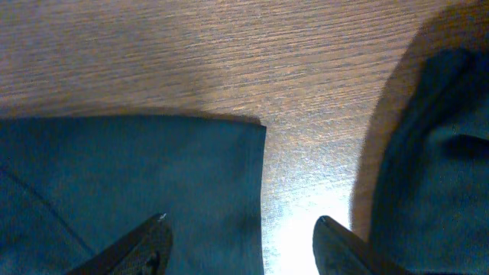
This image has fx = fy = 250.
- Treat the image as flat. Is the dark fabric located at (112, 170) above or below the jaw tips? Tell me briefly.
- In the image, the dark fabric located at (112, 170) is above the jaw tips.
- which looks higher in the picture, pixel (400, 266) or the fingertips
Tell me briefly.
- The fingertips are higher in the picture.
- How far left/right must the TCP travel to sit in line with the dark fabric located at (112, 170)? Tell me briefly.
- About 8.8 cm to the left.
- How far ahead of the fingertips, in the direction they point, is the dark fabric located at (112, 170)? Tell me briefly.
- Around 6.9 cm to go.
